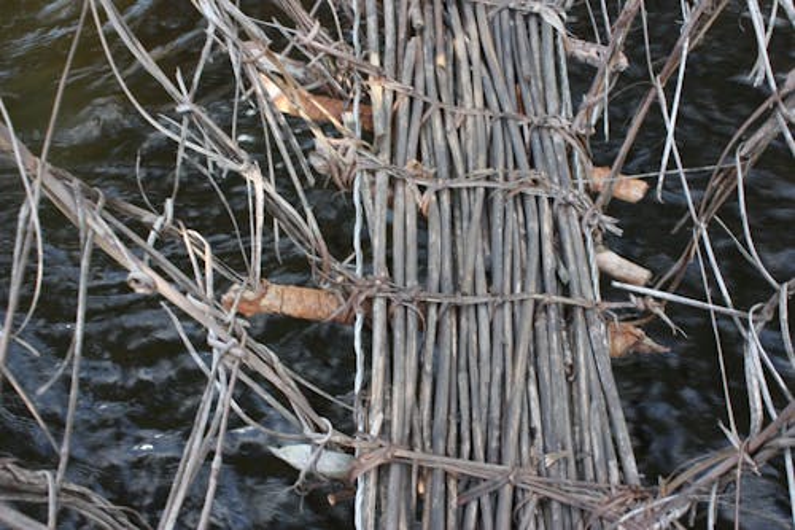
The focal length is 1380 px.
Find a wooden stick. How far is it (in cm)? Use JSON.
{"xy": [288, 303], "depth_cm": 276.0}
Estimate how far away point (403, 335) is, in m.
2.650
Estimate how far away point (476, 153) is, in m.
2.950
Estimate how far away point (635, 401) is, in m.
3.286
